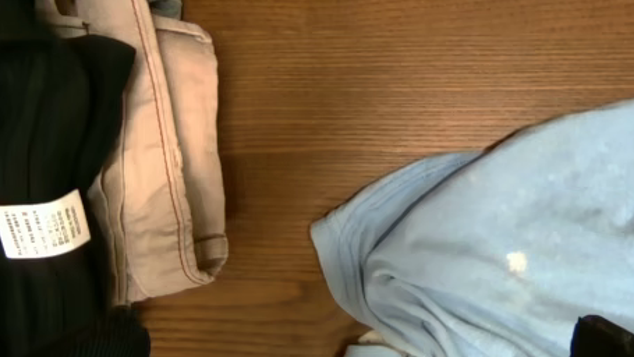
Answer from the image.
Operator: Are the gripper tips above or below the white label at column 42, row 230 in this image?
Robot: Below.
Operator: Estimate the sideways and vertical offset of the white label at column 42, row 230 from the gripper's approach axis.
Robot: Left 5.2 inches and down 1.3 inches.
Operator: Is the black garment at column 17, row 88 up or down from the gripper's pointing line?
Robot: Up.
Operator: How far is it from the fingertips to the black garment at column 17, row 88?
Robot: Roughly 6.9 inches.
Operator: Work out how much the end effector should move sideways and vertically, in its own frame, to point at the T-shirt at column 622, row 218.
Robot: Right 6.9 inches and down 3.4 inches.
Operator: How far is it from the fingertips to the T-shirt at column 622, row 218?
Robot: Roughly 10.5 inches.
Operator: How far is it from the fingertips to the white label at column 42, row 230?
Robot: Roughly 6.3 inches.
